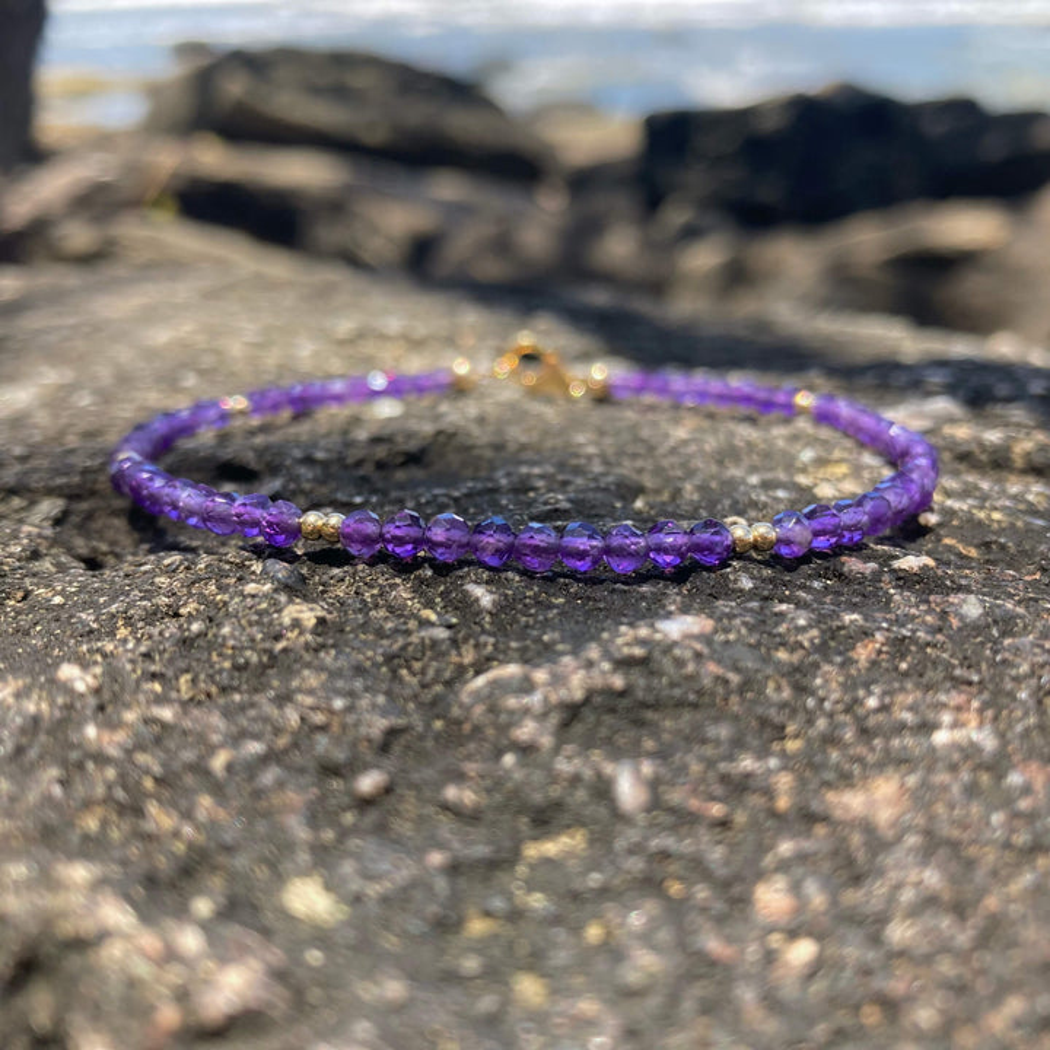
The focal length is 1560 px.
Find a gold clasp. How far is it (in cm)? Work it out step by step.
Position in the image: (544, 371)
Endpoints: (499, 358), (603, 390)
Apparent size = √((603 - 499)² + (390 - 358)²) = 109 px
True size ≈ 1.0 cm
Distance = focal length × true size / apparent size = 1560 × 1.0 / 109 = 14.3 cm
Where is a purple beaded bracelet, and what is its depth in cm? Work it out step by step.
Position in the image: (535, 538)
Endpoints: (110, 468), (932, 480)
Apparent size = √((932 - 110)² + (480 - 468)²) = 822 px
True size ≈ 6.1 cm
Distance = focal length × true size / apparent size = 1560 × 6.1 / 822 = 11.6 cm
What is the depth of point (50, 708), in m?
0.097
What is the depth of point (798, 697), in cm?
9.7
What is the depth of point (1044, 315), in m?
0.217
